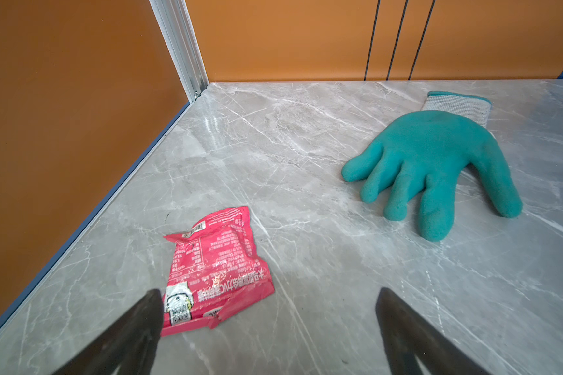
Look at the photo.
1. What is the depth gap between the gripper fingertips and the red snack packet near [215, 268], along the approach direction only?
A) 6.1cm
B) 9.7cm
A) 6.1cm
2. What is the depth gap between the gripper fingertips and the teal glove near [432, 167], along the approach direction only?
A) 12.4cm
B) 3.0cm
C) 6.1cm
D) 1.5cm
A) 12.4cm
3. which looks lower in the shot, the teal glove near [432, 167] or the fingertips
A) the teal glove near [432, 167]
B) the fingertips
B) the fingertips
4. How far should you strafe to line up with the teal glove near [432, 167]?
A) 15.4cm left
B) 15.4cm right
B) 15.4cm right
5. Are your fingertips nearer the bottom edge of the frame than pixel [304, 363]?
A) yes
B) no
B) no
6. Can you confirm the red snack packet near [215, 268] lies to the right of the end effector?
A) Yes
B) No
B) No
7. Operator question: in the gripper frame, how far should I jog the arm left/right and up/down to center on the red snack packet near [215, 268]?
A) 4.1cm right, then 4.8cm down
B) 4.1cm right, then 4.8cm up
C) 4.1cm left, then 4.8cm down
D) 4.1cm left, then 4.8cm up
C) 4.1cm left, then 4.8cm down
